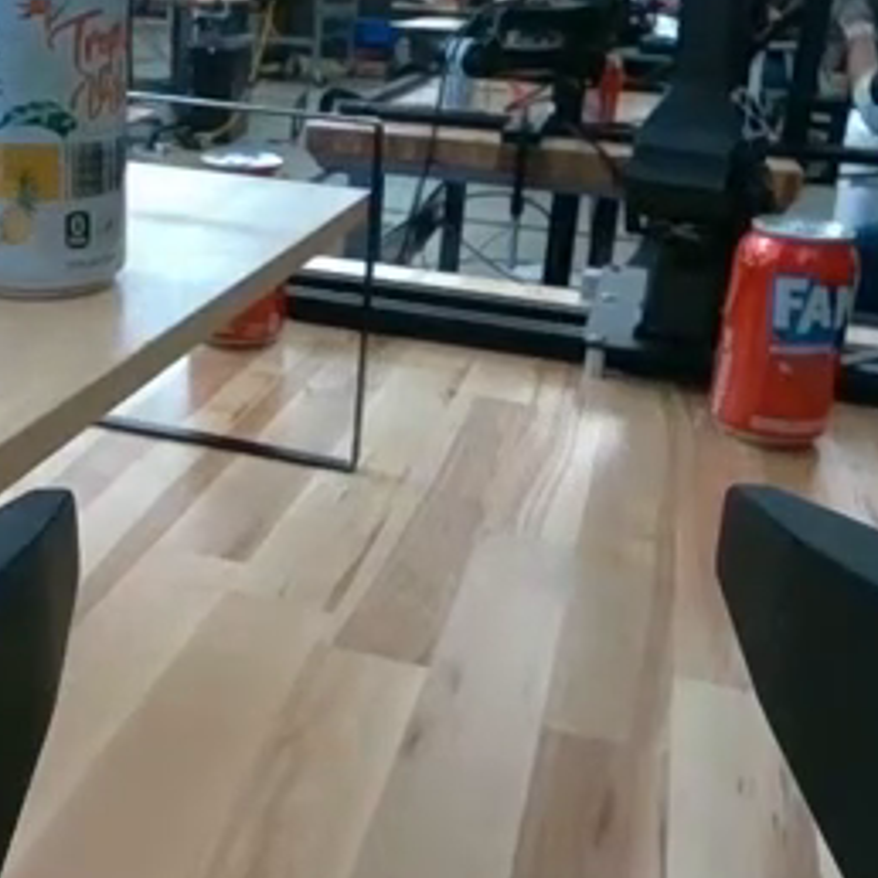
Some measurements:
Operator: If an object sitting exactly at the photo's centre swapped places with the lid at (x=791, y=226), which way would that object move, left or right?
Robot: Right
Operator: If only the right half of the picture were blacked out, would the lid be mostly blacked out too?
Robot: Yes
